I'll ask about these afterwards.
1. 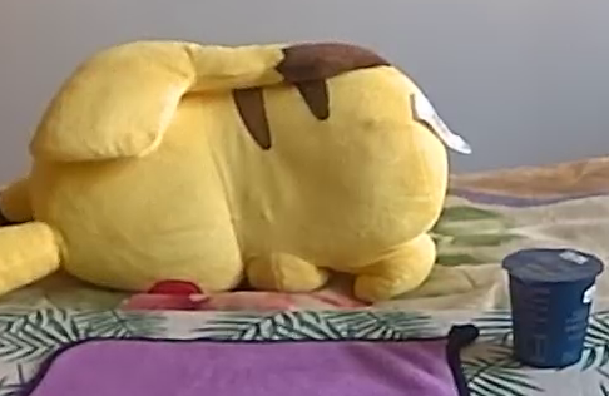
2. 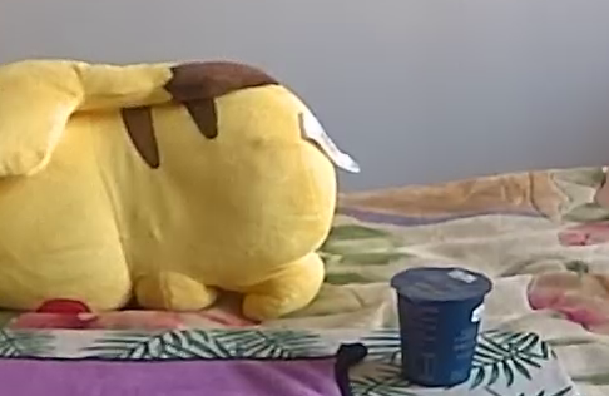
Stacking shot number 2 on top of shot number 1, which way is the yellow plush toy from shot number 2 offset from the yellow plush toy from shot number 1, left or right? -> left
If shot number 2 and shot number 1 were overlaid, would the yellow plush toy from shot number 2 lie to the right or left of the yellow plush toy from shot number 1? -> left
